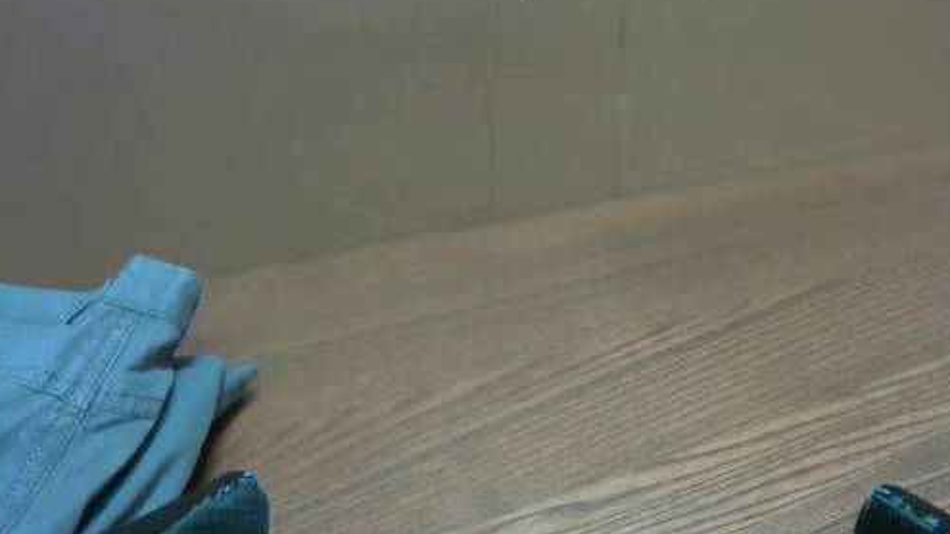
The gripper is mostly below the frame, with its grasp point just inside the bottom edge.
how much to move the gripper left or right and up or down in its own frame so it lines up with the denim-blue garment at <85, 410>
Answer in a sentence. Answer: It's 21.8 cm left and 10.0 cm down in the gripper's frame.
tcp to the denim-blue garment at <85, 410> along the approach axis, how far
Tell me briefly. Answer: About 15.5 cm along the axis.
